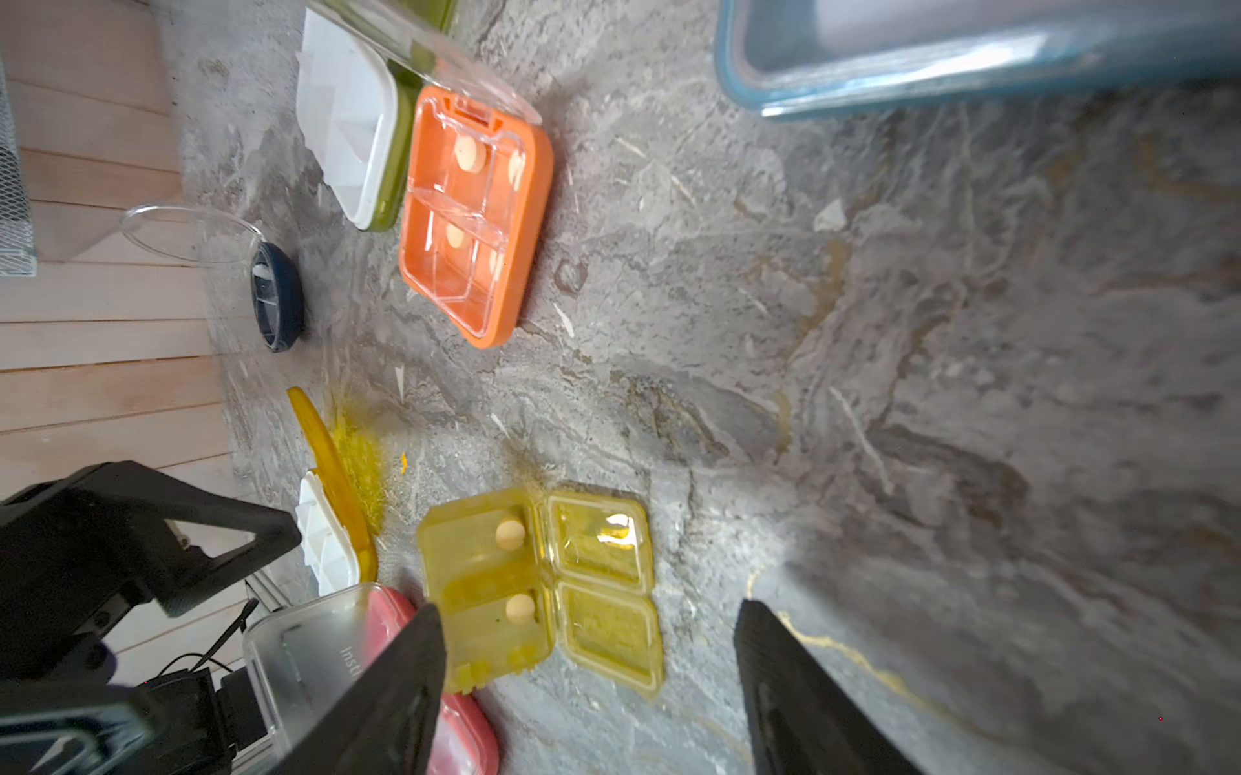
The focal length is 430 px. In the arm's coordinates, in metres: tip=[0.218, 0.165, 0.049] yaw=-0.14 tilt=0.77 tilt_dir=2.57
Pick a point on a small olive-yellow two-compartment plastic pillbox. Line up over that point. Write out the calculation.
Small olive-yellow two-compartment plastic pillbox: pixel (538, 584)
Spot straight below the gripper: (692, 551)
Gap right in the image ≈ -0.056 m
Gap up in the image ≈ -0.029 m
Image right, in the arm's axes = (cos(yaw), sin(yaw)) = (cos(-0.14), sin(-0.14)) = (0.990, -0.140)
Image up, in the arm's axes = (-sin(yaw), cos(yaw)) = (0.140, 0.990)
Move = gap right × image right + gap up × image up = -0.056 × (0.990, -0.140) + (-0.029) × (0.140, 0.990) = (-0.060, -0.021) m
New position = tip + move = (0.218, 0.165) + (-0.060, -0.021) = (0.158, 0.144) m
Length of the move = √((-0.060)² + (-0.021)²) = 0.064 m
Lined up before moving (within 0.02 m)? 0.064 ≥ 0.02, so no
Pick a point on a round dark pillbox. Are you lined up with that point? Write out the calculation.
Round dark pillbox: pixel (276, 294)
Spot straight below the gripper: (692, 551)
Gap right in the image ≈ -0.310 m
Gap up in the image ≈ 0.070 m
Image right, in the arm's axes = (cos(yaw), sin(yaw)) = (cos(-0.14), sin(-0.14)) = (0.990, -0.140)
Image up, in the arm's axes = (-sin(yaw), cos(yaw)) = (0.140, 0.990)
Move = gap right × image right + gap up × image up = -0.310 × (0.990, -0.140) + 0.070 × (0.140, 0.990) = (-0.297, 0.113) m
New position = tip + move = (0.218, 0.165) + (-0.297, 0.113) = (-0.079, 0.278) m
Length of the move = √((-0.297)² + 0.113²) = 0.318 m
Lined up (within 0.02 m)? 0.318 ≥ 0.02, so no
